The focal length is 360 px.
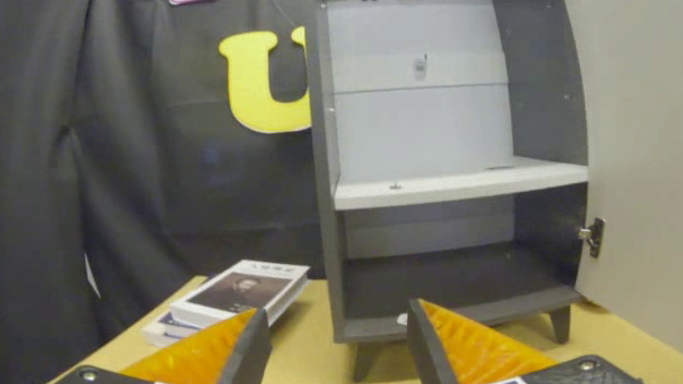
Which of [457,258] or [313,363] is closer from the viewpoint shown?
[313,363]

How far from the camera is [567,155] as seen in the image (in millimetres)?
471

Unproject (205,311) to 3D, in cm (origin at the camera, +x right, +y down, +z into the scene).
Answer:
(-23.3, 24.7, 54.9)

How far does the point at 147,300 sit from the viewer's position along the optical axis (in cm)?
102.7

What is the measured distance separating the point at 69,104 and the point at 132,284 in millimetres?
708

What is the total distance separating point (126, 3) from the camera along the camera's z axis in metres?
0.86

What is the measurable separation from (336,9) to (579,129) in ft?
1.81

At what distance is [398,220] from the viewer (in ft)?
2.29

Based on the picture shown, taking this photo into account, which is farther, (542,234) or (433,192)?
(542,234)

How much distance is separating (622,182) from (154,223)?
114.8cm

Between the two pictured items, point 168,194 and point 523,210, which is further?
point 168,194

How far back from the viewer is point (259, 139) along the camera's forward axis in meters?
0.94

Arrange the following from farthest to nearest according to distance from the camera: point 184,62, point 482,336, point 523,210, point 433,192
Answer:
point 184,62 → point 523,210 → point 433,192 → point 482,336

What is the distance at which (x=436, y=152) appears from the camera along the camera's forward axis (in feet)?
2.29

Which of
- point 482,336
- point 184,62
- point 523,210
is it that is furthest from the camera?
point 184,62

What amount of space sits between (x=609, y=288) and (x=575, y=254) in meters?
0.11

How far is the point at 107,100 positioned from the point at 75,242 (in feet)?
1.69

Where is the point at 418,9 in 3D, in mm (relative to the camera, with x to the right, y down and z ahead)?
(171, -440, 640)

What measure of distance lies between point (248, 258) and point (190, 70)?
0.66 meters

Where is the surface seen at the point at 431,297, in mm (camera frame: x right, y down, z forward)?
(143, 196, 527)

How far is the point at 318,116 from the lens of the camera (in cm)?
39.2

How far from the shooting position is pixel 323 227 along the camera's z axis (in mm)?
421

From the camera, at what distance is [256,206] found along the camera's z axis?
97.3 centimetres
